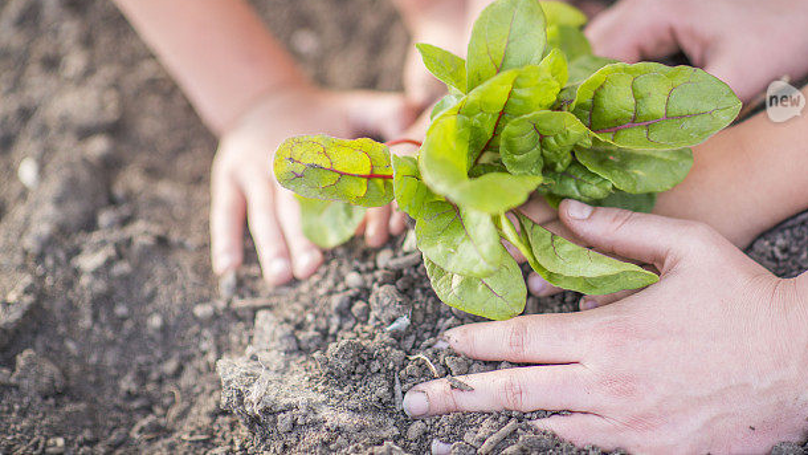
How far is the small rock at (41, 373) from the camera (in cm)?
105.2
